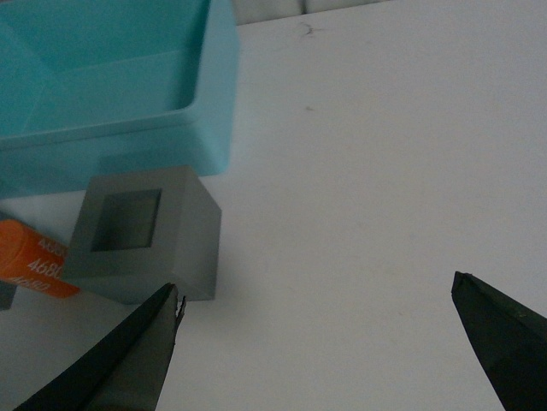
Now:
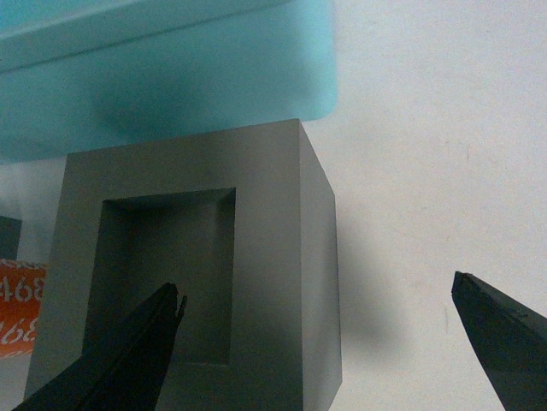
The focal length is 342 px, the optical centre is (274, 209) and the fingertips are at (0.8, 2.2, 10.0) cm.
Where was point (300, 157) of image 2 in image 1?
[186, 179]
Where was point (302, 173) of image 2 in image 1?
[187, 187]
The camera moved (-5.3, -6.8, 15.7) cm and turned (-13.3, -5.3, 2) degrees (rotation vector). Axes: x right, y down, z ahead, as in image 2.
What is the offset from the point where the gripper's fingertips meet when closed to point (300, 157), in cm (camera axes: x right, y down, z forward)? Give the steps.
Same point in image 1: (186, 179)
Lens distortion: small
Without the rotation = (186, 179) rotated by (13.3, 5.3, -2) degrees = (213, 100)
Shift in x = 213 - 300 = -87 px
Pixels from centre = 213 - 274 = -61 px
Depth = (focal length · move right - pixels from centre · move ahead) / shift = (342 · (-5.3) - (-61) · 15.7) / (-87) = (-1812.6 - (-957.7)) / (-87) = -854.9 / (-87) = 9.8 cm
Right of the camera = (x - centre x) · depth / focal length = (300 - 274) · 9.8 / 342 = 0.7 cm
Down from the camera = (y - centre y) · depth / focal length = (157 - 209) · 9.8 / 342 = -1.5 cm
Offset = (right, down, depth) - fingertips = (0.7, -1.5, 9.8) - (0.8, 2.2, 10.0) = (-0.1, -3.7, -0.2) cm
Between the fingers? no
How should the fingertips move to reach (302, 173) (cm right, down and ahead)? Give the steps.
Same point in image 1: (187, 187)
Lens distortion: small
Without the rotation = (187, 187) rotated by (13.3, 5.3, -2) degrees = (215, 108)
Shift in x = 215 - 302 = -87 px
Pixels from centre = 215 - 274 = -59 px
Depth = (focal length · move right - pixels from centre · move ahead) / shift = (342 · (-5.3) - (-59) · 15.7) / (-87) = (-1812.6 - (-926.3)) / (-87) = -886.3 / (-87) = 10.2 cm
Right of the camera = (x - centre x) · depth / focal length = (302 - 274) · 10.2 / 342 = 0.8 cm
Down from the camera = (y - centre y) · depth / focal length = (173 - 209) · 10.2 / 342 = -1.1 cm
Offset = (right, down, depth) - fingertips = (0.8, -1.1, 10.2) - (0.8, 2.2, 10.0) = (0.0, -3.3, 0.2) cm
Between the fingers? no
